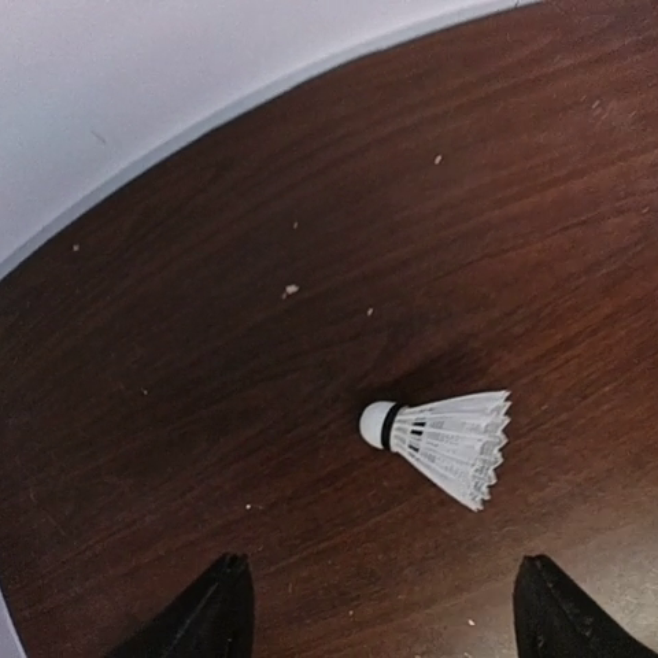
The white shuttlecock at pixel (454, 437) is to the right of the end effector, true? Yes
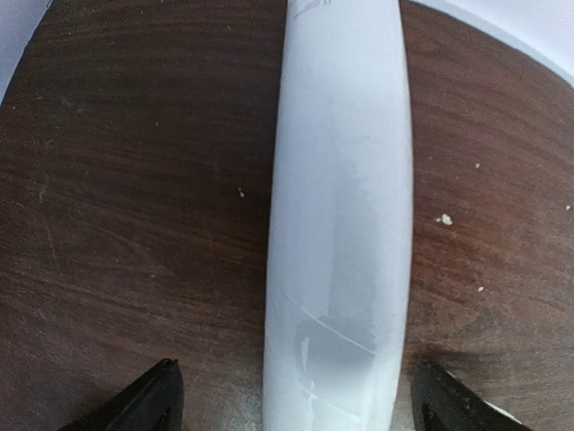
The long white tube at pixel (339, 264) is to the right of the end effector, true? Yes
